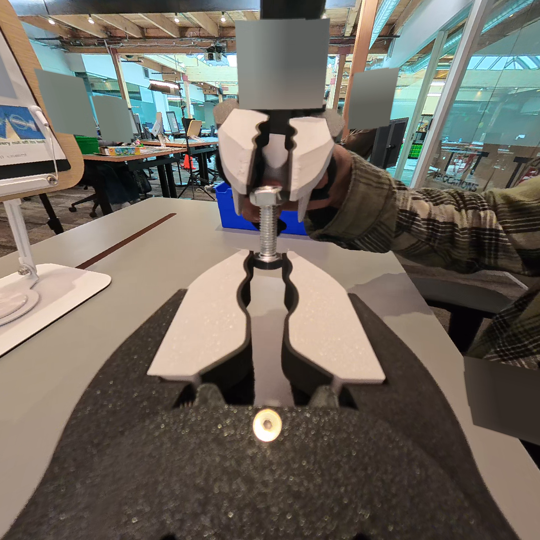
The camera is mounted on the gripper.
Q: Check which of the silver bolt at (267, 234) and point (110, 323) is farther from the camera.
A: Point (110, 323)
Q: How far off is the plaid sleeve at (423, 222) from the silver bolt at (267, 234) in millimeters?
A: 285 mm
Q: what depth is the plaid sleeve at (423, 222) at
[millimeters]
A: 308 mm
Q: What is the distance between the camera and the grey table at (146, 263) in millimeters?
A: 429 mm
Q: What's the camera depth reading for the white stand at (44, 289) in millimeters?
A: 344 mm
Q: Which of point (155, 182) and the hex nut at (265, 197) is the camera farther from?
A: Point (155, 182)
Q: How far is point (101, 180) from where the picture was taken in millimeters?
A: 2167 mm
Q: Given point (445, 305) and point (469, 180), return the one closer to the camera.
A: Point (445, 305)
